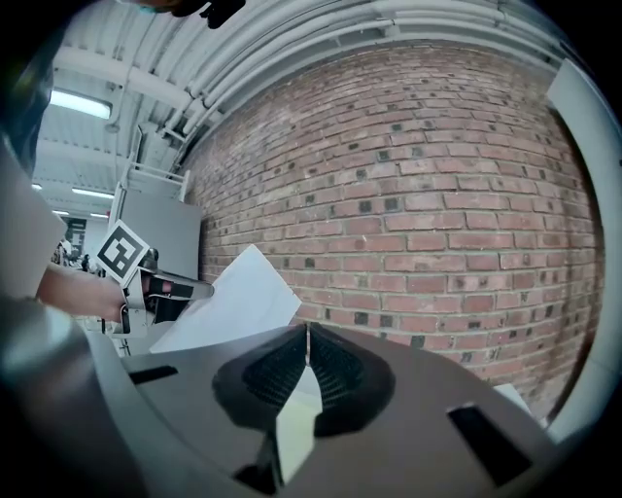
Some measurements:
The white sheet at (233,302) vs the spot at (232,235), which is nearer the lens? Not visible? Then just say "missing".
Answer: The white sheet at (233,302).
